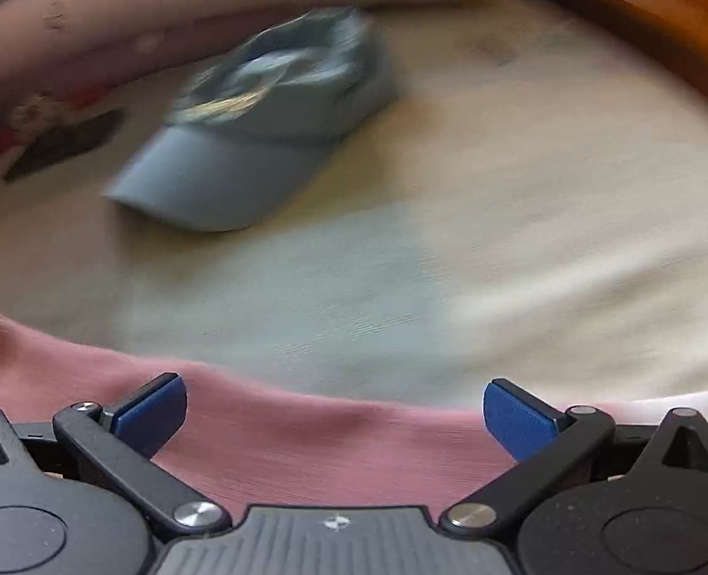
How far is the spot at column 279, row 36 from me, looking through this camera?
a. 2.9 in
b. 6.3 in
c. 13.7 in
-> c
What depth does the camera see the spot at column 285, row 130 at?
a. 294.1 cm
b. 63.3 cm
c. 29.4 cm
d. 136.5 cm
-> c
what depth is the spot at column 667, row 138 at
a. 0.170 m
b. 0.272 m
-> b
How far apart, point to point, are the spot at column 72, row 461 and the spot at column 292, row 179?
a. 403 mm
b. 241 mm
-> b
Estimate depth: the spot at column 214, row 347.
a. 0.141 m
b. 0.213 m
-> b
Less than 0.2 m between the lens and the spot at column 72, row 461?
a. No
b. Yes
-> b
